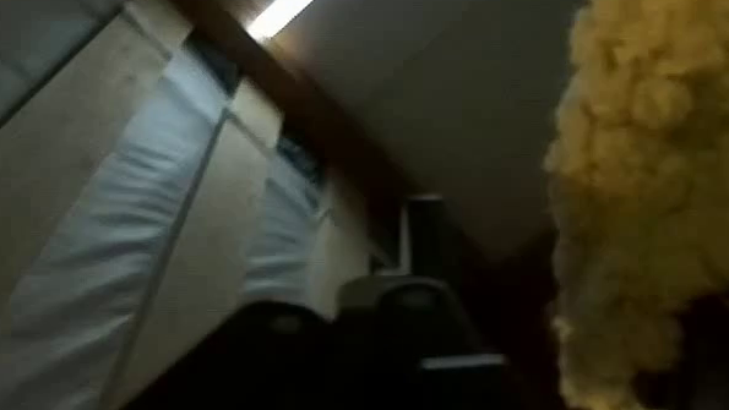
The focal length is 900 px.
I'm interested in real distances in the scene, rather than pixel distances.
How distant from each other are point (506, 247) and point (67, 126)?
2.264 ft

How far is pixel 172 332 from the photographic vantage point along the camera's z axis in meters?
0.643

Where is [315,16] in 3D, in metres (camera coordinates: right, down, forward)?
(-0.060, -0.230, 1.080)

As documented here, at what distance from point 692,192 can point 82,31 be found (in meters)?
0.767

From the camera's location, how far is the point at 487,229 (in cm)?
121.8

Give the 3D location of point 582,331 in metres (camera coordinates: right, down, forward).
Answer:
(0.033, 0.019, 0.140)

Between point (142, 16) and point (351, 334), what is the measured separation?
86.5 centimetres

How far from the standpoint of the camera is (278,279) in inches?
31.85

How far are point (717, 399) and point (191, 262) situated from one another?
63.6 centimetres

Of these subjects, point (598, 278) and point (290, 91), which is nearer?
point (598, 278)

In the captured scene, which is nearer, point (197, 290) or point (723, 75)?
point (723, 75)

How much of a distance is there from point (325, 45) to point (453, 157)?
22.6 cm

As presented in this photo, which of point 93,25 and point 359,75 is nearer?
point 93,25

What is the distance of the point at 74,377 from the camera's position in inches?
21.44

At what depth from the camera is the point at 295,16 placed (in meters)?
1.078

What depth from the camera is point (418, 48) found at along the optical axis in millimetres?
1111

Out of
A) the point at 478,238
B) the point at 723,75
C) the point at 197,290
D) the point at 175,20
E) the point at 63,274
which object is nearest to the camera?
the point at 723,75

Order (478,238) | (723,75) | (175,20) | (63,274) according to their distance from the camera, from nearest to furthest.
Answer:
(723,75) → (63,274) → (175,20) → (478,238)

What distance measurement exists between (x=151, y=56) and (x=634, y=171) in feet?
2.677

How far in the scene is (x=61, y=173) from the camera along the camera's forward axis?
0.656m

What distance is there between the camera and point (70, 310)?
577 millimetres

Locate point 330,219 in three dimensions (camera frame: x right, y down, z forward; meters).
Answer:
(-0.038, 0.015, 0.980)

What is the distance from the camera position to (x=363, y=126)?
3.755ft
